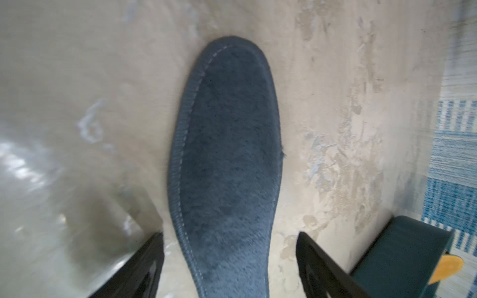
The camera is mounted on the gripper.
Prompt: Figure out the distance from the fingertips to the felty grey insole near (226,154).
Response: 5 centimetres.

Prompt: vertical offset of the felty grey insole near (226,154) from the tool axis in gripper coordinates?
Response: Up: 4 centimetres.

